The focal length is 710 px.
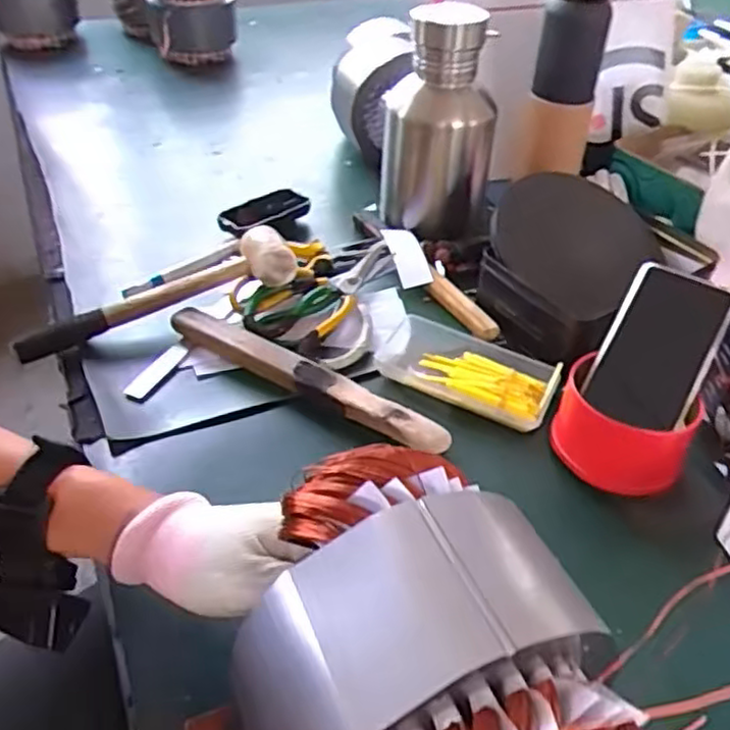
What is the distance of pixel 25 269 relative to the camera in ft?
6.04

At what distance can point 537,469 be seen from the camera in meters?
0.58

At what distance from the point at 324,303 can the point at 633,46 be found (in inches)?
22.18

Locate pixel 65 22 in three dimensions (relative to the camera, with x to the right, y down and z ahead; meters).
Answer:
(-0.561, -0.642, 1.334)

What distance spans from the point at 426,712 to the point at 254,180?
80.2 centimetres

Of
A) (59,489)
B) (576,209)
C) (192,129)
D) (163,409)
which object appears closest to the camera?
(59,489)

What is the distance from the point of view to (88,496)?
39.5cm

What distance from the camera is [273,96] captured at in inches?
45.85

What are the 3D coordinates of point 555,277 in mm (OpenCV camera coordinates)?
(200, -92, 743)

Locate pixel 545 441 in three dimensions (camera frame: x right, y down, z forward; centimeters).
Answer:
(14.9, 6.3, 58.4)

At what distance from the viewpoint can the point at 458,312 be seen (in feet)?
2.26

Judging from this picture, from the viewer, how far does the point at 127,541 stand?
0.38m

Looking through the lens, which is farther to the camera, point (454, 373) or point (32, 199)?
point (32, 199)

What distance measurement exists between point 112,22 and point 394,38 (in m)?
0.70

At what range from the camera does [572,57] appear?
77.2 cm

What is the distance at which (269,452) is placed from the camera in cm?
60.2

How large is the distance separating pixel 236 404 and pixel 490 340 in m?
0.24

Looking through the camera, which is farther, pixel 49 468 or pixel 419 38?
pixel 419 38

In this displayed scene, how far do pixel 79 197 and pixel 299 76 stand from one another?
0.52 meters

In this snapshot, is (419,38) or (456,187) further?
(456,187)

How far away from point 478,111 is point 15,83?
85.2cm

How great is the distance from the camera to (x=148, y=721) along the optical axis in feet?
1.40

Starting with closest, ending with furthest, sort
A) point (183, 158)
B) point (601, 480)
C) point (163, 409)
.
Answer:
point (601, 480), point (163, 409), point (183, 158)
